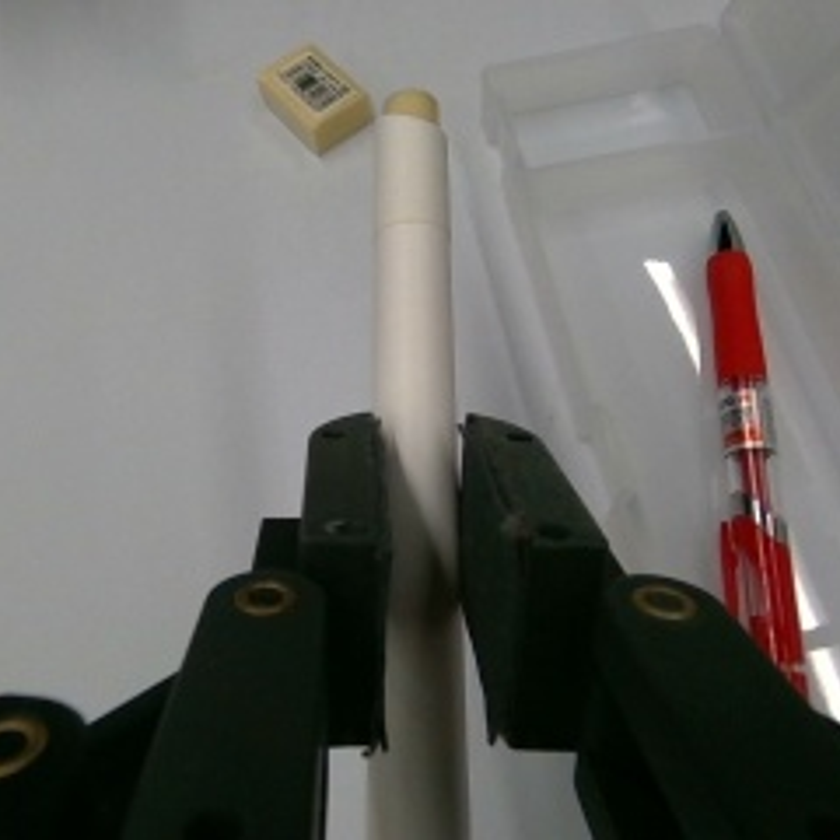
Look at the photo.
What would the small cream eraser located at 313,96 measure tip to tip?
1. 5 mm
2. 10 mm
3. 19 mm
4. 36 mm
4
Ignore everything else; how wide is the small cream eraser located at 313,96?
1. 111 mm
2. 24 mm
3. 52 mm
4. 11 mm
2
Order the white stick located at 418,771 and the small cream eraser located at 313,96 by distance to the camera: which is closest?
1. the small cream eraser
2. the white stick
2
